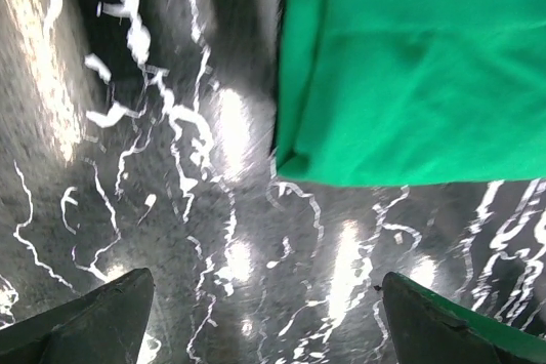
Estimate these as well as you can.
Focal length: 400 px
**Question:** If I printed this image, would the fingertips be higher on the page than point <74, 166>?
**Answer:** no

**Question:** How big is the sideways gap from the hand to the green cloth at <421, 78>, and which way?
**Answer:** 2.7 in right

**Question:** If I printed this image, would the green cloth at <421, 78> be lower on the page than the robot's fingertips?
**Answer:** no

